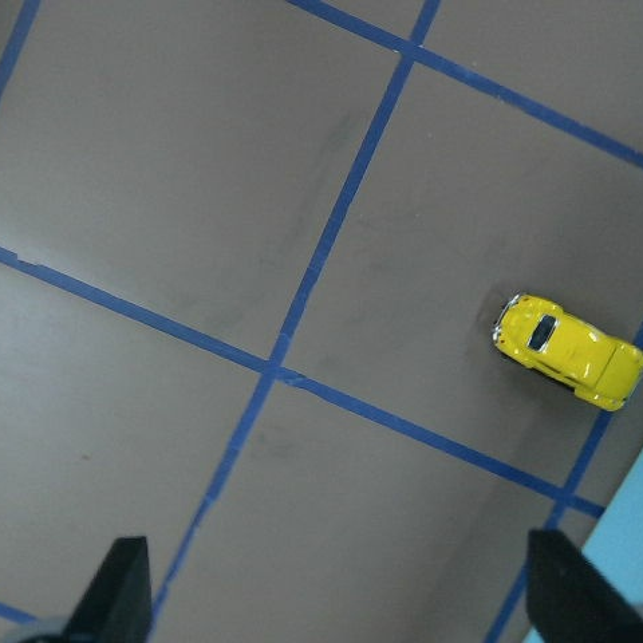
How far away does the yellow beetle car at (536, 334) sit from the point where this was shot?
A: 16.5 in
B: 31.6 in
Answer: A
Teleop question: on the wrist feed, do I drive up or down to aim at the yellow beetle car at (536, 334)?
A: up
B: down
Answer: A
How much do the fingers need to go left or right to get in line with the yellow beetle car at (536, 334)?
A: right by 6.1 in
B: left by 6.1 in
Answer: A
